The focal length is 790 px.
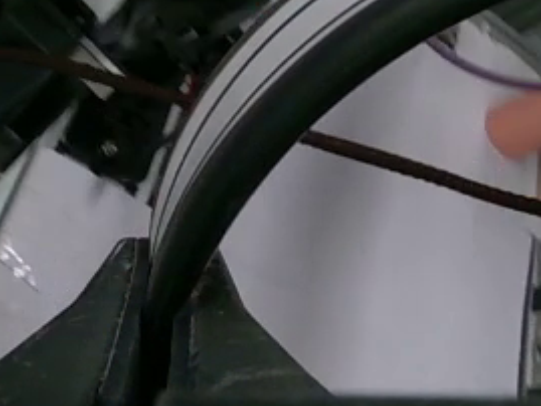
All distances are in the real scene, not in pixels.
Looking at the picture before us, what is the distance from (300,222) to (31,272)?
24.3 cm

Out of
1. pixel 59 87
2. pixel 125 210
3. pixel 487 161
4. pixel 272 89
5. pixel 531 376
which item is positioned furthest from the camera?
pixel 487 161

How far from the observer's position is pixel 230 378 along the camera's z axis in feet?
0.276

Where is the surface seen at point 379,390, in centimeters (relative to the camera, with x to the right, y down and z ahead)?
(8.8, 15.4, 66.5)

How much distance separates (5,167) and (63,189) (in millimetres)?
263

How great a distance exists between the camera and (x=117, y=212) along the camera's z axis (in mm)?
568

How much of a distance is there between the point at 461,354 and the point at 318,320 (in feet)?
0.546

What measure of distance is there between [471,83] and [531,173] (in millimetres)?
121

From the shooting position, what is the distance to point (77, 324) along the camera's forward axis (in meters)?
0.101

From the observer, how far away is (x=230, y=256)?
24.26 inches

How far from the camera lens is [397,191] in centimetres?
75.5

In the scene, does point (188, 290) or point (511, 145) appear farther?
point (511, 145)

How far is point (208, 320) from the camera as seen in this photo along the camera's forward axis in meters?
0.102

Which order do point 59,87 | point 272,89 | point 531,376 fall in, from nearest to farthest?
point 272,89 < point 59,87 < point 531,376

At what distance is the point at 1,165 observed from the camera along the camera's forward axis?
286 mm

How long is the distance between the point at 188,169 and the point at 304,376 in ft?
0.131

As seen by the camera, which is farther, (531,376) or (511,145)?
(511,145)

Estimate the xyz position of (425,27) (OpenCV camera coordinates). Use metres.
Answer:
(0.018, -0.021, 0.094)

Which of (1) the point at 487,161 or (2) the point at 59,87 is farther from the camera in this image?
(1) the point at 487,161

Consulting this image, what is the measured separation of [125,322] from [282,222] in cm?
55.8

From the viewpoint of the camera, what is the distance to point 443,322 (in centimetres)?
73.6

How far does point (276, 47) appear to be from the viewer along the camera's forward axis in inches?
4.34

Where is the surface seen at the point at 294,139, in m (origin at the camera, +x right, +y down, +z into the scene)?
(0.003, -0.008, 0.099)
